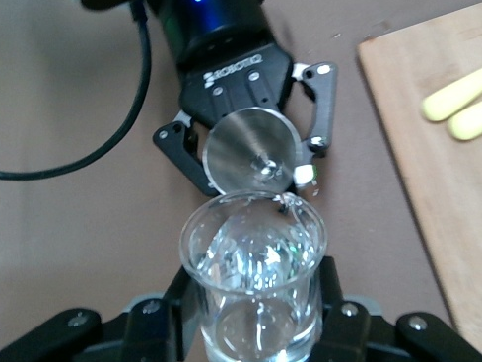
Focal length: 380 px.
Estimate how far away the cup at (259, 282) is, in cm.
13.5
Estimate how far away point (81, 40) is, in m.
0.427
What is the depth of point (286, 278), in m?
0.141
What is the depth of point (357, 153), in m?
0.326
